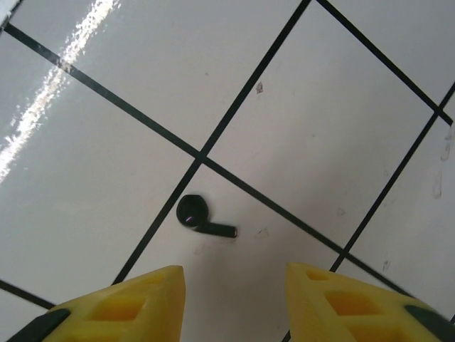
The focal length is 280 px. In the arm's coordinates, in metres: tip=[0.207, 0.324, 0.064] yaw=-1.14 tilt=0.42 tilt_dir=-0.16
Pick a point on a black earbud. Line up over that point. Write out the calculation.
Black earbud: pixel (192, 206)
Where the gripper would land: (208, 231)
Offset right in the image ≈ -0.007 m
Offset up in the image ≈ 0.014 m
Image right, in the arm's axes = (cos(yaw), sin(yaw)) = (cos(-1.14), sin(-1.14)) = (0.418, -0.909)
Image up, in the arm's axes = (-sin(yaw), cos(yaw)) = (0.909, 0.418)
Move = offset right * image right + offset up * image up = -0.007 * (0.418, -0.909) + 0.014 * (0.909, 0.418) = (0.010, 0.012) m
New position = tip + move = (0.207, 0.324) + (0.010, 0.012) = (0.217, 0.336) m
Distance to move = sqrt(0.010^2 + 0.012^2) = 0.016 m
Already lined up (within 0.02 m)? 0.016 < 0.02, so yes
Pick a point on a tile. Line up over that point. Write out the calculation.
Tile: pixel (236, 302)
Where the gripper would land: (208, 231)
Offset right in the image ≈ 0.015 m
Offset up in the image ≈ -0.042 m
Image right, in the arm's axes = (cos(yaw), sin(yaw)) = (cos(-1.14), sin(-1.14)) = (0.418, -0.909)
Image up, in the arm's axes = (-sin(yaw), cos(yaw)) = (0.909, 0.418)
Move = offset right * image right + offset up * image up = 0.015 * (0.418, -0.909) + (-0.042) * (0.909, 0.418) = (-0.032, -0.031) m
New position = tip + move = (0.207, 0.324) + (-0.032, -0.031) = (0.175, 0.293) m
Distance to move = sqrt((-0.032)^2 + (-0.031)^2) = 0.045 m
Already lined up (within 0.02 m)? 0.045 >= 0.02, so no
